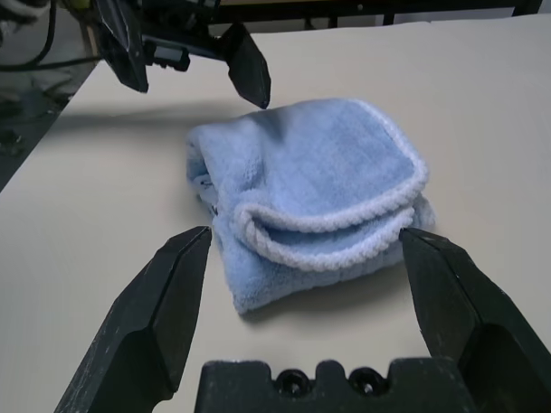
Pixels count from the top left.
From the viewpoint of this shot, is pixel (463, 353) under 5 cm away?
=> nope
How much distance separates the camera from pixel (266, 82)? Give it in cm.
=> 22.5
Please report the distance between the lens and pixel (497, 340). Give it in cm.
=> 7.5
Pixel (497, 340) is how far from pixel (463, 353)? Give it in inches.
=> 0.3
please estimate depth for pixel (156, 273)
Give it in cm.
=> 8.9
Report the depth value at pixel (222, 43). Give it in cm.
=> 25.9
